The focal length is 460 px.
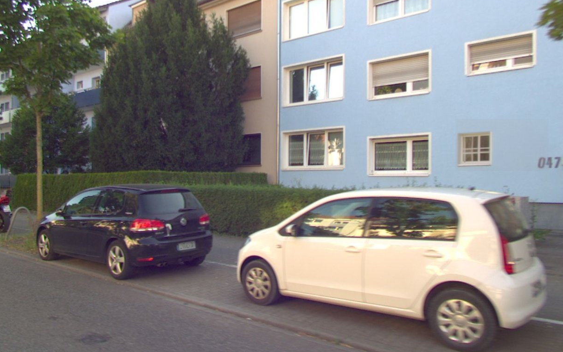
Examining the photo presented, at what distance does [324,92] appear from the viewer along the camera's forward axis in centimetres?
1914

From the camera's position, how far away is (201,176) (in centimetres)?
1720

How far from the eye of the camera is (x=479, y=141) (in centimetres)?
1577

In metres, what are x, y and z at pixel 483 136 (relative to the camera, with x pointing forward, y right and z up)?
(15.70, 6.49, 1.24)

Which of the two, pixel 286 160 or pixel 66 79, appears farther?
pixel 286 160

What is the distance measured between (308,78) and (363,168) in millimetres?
4655

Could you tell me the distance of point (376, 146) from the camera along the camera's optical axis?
59.3 ft

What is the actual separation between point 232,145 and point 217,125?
1.17 m

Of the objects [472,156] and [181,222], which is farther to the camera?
[472,156]

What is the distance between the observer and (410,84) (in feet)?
68.5

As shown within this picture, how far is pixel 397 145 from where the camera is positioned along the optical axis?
17.4 m

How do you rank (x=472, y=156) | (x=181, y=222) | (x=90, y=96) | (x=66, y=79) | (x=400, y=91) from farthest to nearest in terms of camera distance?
(x=90, y=96)
(x=400, y=91)
(x=472, y=156)
(x=66, y=79)
(x=181, y=222)

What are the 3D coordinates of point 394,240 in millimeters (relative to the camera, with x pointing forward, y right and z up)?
(4799, 1126, -631)

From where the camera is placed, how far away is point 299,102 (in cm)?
1983

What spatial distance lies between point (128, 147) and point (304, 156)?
23.8 ft

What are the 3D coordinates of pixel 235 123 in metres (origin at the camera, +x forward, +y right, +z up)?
(19.84, -2.00, 2.21)

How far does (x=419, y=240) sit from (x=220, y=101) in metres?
18.9

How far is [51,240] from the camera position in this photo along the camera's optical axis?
8567 mm

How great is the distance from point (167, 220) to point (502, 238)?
4.68 meters

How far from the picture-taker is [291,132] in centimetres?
1996

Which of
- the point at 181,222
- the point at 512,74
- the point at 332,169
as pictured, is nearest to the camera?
the point at 181,222

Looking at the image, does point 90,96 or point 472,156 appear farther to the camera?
point 90,96

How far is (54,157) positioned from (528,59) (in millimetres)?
24072
